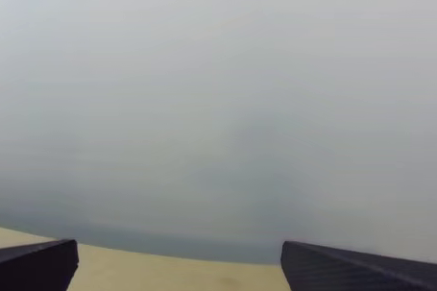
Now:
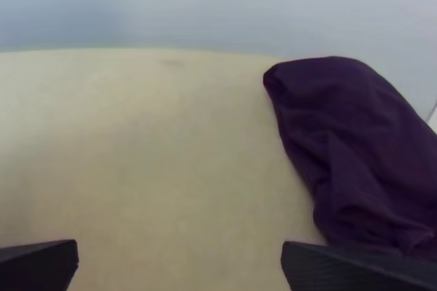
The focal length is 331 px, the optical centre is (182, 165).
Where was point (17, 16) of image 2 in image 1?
[83, 193]
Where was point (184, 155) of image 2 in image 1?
out of view
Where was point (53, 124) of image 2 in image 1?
out of view
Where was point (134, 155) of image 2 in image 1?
out of view
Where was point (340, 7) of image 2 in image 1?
[380, 196]
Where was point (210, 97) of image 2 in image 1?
out of view
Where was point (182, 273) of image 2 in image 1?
out of view
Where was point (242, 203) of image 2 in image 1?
out of view
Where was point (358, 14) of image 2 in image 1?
[396, 200]
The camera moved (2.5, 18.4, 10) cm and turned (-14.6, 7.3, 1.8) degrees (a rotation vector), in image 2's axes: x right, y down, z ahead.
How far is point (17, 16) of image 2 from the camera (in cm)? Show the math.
In image 1: (83, 193)
Lens distortion: too large to triangulate
Estimated depth ≈ 52.6 cm
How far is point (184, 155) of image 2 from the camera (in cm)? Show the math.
In image 1: out of view, so can't triangulate
Estimated depth ≈ 31.1 cm
